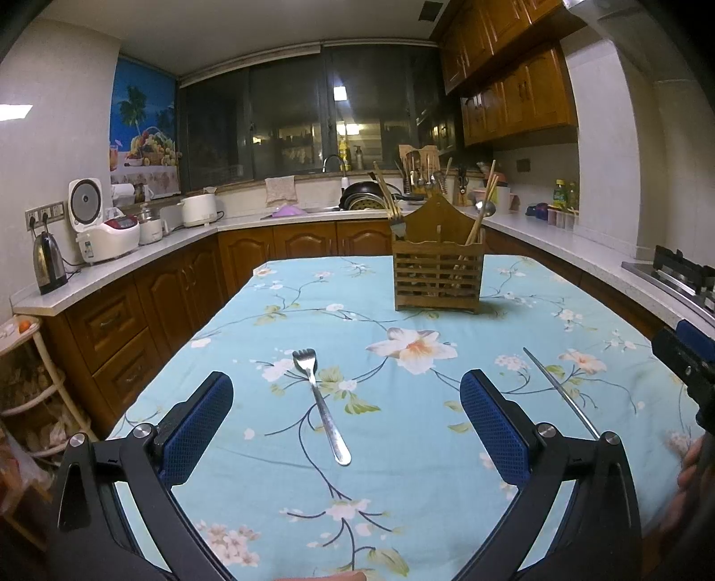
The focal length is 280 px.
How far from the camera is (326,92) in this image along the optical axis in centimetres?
174.3

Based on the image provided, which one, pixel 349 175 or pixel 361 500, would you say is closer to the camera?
pixel 361 500

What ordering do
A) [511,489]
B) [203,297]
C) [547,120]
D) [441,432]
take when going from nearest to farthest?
1. [511,489]
2. [441,432]
3. [547,120]
4. [203,297]

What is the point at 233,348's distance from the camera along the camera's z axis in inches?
14.17

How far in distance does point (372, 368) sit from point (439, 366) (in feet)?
0.26

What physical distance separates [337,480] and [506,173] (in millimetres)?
2173

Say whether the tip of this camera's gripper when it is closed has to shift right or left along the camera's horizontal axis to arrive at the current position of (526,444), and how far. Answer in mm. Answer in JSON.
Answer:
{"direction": "right", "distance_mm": 52}

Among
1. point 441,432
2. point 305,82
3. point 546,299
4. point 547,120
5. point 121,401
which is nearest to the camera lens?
point 441,432

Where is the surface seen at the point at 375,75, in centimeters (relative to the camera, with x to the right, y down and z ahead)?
(24.7, -172.5, 166.8)

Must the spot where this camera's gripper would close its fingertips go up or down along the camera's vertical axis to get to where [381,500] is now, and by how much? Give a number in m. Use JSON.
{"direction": "down", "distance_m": 0.115}

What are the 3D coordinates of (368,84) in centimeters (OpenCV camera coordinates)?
(19.2, -163.7, 170.4)

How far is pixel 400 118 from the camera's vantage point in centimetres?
178.6

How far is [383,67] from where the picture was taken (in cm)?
163.4

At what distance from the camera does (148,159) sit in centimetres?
149.5

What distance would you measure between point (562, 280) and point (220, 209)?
7.137 ft

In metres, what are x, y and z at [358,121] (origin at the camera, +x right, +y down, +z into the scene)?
(0.112, -1.318, 1.816)

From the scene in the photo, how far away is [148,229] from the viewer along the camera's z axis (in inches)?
45.53

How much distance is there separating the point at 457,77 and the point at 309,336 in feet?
6.40

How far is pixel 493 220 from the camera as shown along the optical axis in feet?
3.53

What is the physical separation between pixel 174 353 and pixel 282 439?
3.596 ft

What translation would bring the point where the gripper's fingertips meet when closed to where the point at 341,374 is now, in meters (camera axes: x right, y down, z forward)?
(-0.002, 0.057, 0.173)

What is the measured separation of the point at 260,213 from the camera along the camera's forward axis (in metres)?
1.91

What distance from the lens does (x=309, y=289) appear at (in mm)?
557

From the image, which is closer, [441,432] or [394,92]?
[441,432]

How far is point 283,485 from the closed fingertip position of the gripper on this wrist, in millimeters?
129

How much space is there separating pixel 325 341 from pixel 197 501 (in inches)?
10.30

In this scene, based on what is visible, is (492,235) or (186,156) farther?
(186,156)
